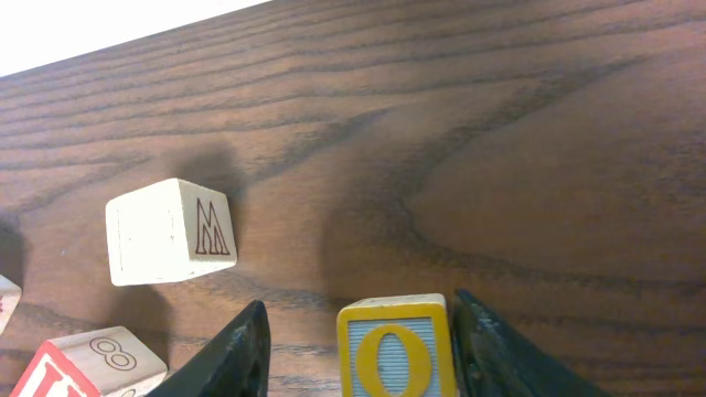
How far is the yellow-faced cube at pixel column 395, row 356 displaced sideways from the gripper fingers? right by 1.2 cm
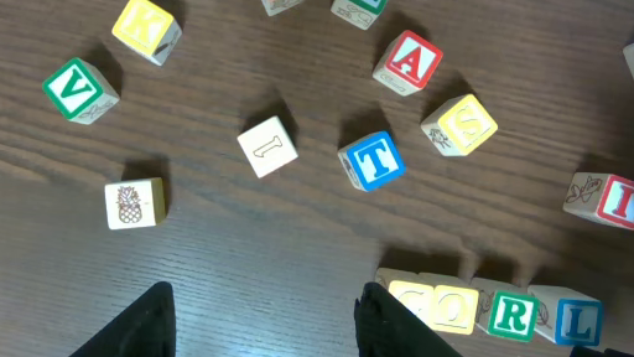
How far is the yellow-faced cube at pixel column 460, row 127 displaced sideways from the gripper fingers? right by 12.8 cm
